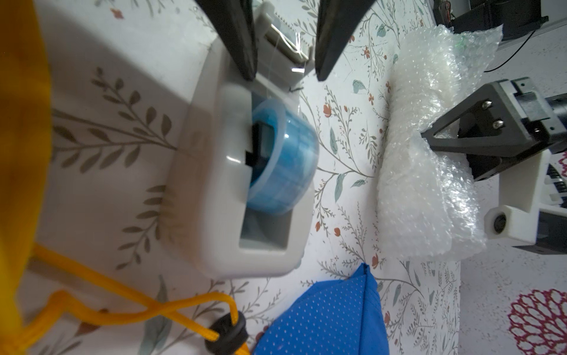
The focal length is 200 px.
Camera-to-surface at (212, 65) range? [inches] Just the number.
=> 3.8
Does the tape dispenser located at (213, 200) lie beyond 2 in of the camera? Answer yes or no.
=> Yes
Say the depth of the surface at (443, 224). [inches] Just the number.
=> 6.1
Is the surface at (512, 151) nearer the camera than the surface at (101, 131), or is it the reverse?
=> surface at (101, 131)
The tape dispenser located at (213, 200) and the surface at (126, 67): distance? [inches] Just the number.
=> 3.1
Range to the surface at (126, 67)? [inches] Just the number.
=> 3.6
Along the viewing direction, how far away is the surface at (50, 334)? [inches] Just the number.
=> 2.9
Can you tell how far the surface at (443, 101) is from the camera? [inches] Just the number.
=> 8.5
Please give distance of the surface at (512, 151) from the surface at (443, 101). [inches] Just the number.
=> 3.0
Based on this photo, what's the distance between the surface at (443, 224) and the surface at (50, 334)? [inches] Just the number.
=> 8.9
